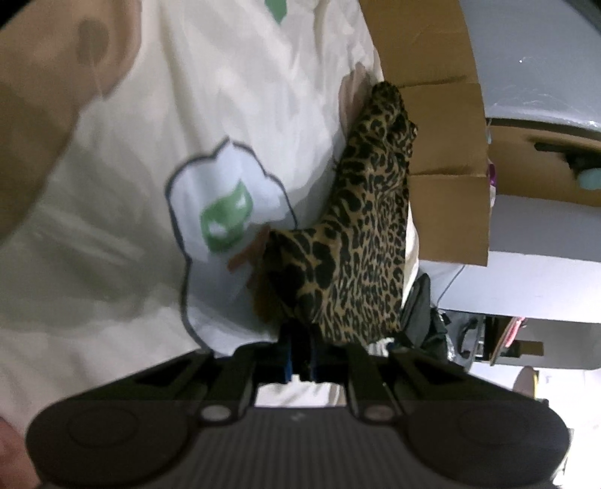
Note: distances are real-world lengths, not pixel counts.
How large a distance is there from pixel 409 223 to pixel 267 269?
1.668ft

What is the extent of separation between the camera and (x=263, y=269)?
0.190 metres

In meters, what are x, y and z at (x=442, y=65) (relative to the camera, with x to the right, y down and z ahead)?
(0.293, -0.408, 0.421)

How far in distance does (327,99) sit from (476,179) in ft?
1.466

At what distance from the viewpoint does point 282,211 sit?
201 millimetres

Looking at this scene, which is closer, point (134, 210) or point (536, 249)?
point (134, 210)

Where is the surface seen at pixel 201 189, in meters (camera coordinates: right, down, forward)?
(-0.054, -0.039, 0.140)

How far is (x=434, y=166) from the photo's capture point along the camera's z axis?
555 mm

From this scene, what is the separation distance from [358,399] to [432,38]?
653 millimetres

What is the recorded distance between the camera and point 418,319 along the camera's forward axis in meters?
0.637

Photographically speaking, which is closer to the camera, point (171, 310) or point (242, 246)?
point (171, 310)

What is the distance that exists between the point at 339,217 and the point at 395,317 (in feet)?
0.918

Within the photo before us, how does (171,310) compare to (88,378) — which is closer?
(88,378)

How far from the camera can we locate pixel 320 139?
24.4 centimetres

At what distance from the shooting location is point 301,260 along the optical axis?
7.21 inches

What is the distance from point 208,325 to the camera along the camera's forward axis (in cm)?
15.5

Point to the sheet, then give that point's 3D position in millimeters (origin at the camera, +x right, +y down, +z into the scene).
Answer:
(188, 113), at (-60, -78, 124)

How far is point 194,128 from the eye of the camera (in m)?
0.129
